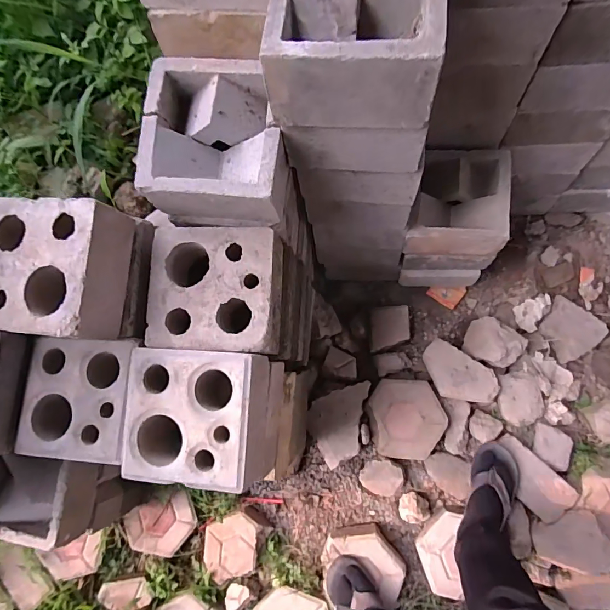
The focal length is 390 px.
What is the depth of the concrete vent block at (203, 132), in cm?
60.4
